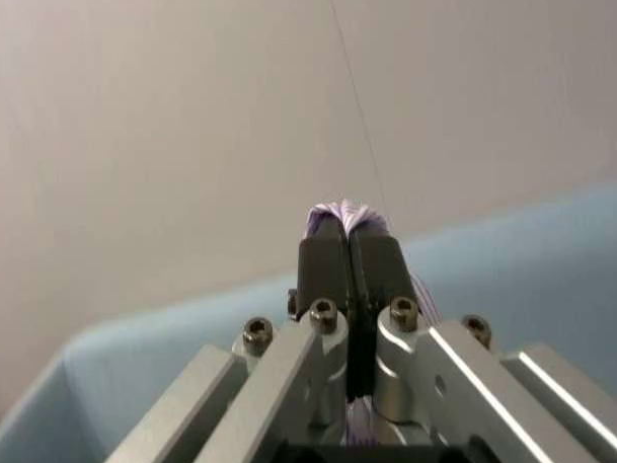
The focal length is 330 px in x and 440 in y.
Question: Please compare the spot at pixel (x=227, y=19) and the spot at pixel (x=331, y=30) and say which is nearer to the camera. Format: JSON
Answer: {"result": "spot at pixel (x=331, y=30)"}

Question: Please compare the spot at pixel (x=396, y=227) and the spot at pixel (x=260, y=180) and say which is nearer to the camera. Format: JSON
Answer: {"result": "spot at pixel (x=396, y=227)"}

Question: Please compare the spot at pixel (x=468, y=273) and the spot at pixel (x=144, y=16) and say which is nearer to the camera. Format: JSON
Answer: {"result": "spot at pixel (x=468, y=273)"}

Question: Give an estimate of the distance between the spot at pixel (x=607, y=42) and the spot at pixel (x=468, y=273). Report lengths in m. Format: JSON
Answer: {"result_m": 0.24}

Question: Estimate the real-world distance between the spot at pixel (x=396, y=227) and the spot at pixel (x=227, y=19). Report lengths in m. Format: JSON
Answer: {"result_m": 0.41}

